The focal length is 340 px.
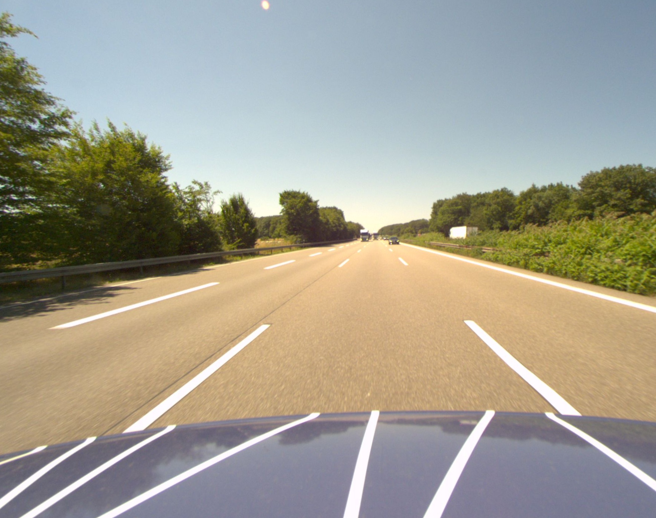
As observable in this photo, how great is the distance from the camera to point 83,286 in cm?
1488

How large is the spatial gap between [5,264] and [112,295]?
3.75m

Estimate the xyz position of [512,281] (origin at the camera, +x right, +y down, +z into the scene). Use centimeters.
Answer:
(624, 76, 1066)

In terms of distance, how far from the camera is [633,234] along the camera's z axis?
878 cm

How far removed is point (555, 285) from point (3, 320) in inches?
549

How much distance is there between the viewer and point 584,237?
10.2 meters

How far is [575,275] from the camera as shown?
962 centimetres

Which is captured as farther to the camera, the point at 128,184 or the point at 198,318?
the point at 128,184

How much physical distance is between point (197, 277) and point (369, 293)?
9.81 metres

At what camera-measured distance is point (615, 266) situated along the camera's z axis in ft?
27.7

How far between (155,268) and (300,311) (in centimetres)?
1494

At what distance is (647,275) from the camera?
24.2 ft

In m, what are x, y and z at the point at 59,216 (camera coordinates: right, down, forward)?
(-10.17, -1.72, 14.79)

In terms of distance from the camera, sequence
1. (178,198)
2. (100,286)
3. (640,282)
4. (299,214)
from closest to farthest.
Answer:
(640,282) < (100,286) < (178,198) < (299,214)

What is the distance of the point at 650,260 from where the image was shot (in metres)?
7.22

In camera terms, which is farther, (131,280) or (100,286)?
(131,280)

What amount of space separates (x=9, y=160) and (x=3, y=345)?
22.3 feet

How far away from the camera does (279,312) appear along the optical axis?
8060 mm

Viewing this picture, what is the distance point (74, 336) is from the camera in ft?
22.9

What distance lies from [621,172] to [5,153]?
97.8m

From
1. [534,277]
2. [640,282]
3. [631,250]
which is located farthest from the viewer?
[534,277]

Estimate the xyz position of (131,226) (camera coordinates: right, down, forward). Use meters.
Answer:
(-9.48, -1.69, 18.43)

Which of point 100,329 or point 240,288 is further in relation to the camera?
point 240,288
